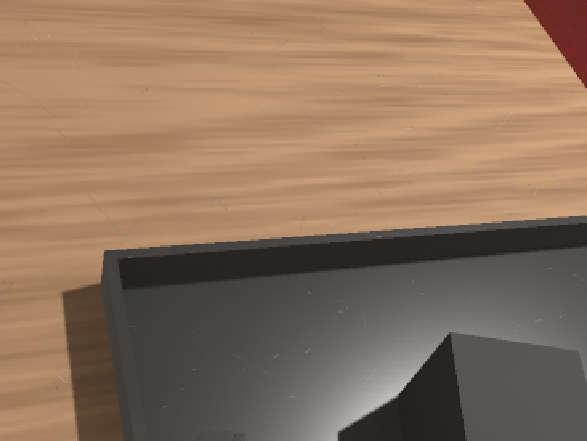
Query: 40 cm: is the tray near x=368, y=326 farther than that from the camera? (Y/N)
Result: N
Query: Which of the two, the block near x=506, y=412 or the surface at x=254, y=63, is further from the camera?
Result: the surface at x=254, y=63
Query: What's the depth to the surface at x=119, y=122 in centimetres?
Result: 29.8 cm
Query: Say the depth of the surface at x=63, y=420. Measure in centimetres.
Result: 21.8 cm
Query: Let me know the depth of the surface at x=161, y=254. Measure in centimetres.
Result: 24.1 cm
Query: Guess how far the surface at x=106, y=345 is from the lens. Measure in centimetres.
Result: 23.6 cm
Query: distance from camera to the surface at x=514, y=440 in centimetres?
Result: 19.9 cm
